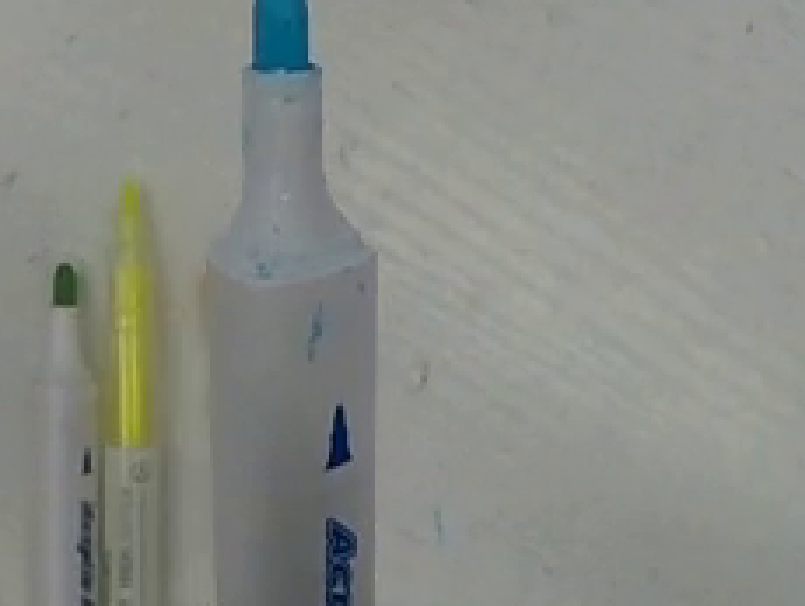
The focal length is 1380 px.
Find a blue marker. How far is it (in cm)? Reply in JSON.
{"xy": [292, 264], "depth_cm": 9.7}
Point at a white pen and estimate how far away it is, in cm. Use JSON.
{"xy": [64, 597], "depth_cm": 23.7}
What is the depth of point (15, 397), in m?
0.24
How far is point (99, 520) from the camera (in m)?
0.24
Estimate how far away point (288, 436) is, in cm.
9.9
